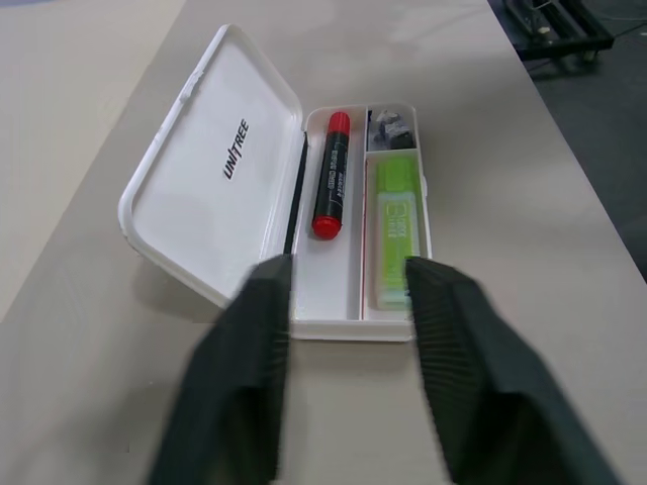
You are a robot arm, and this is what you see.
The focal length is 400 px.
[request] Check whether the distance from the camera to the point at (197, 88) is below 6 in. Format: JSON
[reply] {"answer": false}
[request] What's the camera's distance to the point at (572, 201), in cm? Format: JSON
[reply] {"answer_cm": 25.6}
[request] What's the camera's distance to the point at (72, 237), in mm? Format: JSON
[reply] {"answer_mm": 325}
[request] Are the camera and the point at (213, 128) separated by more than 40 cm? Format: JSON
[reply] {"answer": false}
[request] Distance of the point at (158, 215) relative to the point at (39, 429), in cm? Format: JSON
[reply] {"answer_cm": 16.3}
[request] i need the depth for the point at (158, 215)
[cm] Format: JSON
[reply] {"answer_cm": 17.0}
